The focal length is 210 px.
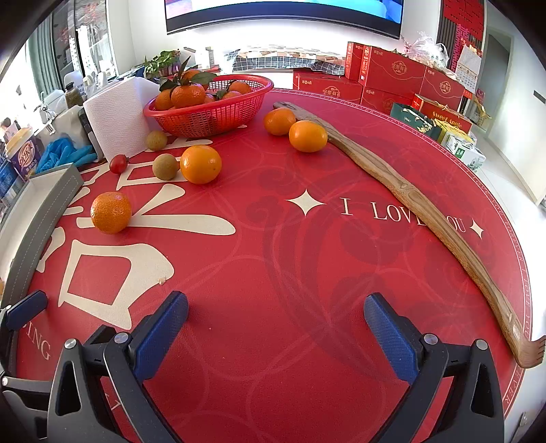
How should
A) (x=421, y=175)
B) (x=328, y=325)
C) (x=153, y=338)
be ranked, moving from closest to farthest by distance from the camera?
(x=153, y=338) < (x=328, y=325) < (x=421, y=175)

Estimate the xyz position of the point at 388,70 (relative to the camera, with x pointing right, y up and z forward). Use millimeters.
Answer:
(677, 969, 834)

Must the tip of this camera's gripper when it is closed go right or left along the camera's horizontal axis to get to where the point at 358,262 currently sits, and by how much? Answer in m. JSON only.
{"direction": "right", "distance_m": 0.053}

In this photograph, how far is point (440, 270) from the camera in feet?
0.40

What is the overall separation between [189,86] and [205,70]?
1.56 metres

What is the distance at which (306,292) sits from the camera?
118 millimetres

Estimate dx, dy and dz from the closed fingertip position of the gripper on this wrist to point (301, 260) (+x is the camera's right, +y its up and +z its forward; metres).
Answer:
(0.015, 0.020, 0.002)

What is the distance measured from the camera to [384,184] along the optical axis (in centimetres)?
17.3

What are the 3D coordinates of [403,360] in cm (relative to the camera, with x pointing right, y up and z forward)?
(5.1, -5.0, 6.0)

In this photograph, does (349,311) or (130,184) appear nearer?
(349,311)

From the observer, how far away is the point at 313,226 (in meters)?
0.15

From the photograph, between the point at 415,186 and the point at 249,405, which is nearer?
the point at 249,405

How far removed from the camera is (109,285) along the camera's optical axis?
0.12m

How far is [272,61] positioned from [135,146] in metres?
1.36

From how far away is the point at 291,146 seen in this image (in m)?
0.21

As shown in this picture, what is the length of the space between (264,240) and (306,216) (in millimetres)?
36

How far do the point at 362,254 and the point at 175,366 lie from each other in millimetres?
135

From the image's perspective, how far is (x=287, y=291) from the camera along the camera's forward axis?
118mm

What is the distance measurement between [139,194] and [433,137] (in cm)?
129.7

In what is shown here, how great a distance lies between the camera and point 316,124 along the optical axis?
182 mm

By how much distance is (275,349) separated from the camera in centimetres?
9.9

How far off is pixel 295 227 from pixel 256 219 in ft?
0.09

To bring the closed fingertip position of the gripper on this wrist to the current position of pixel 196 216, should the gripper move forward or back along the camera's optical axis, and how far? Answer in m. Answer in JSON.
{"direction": "forward", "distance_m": 0.023}

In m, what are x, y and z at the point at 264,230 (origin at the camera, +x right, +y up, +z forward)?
(-0.007, 0.002, 0.144)

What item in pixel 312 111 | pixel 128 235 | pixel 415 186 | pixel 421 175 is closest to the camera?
pixel 128 235

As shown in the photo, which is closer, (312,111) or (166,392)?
(166,392)

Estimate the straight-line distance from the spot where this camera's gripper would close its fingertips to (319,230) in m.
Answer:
0.05
